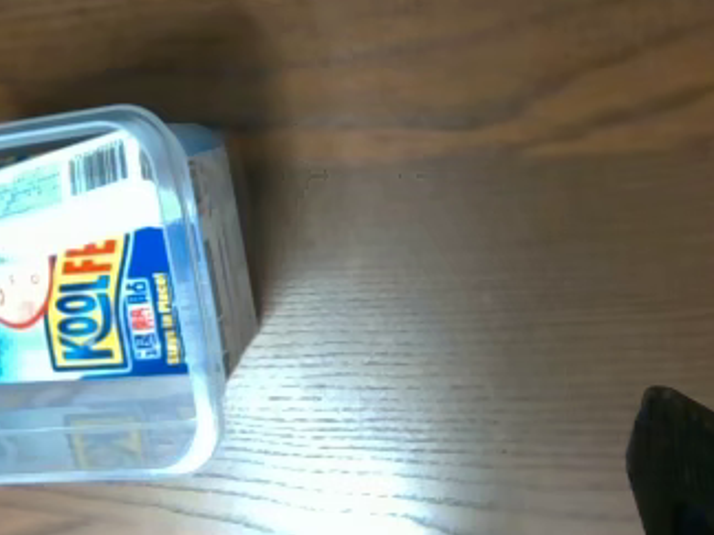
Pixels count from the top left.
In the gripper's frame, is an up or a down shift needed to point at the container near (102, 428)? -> Down.
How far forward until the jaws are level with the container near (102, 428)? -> About 16.6 centimetres.
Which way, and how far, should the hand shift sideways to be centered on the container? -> Left: 7.7 centimetres.
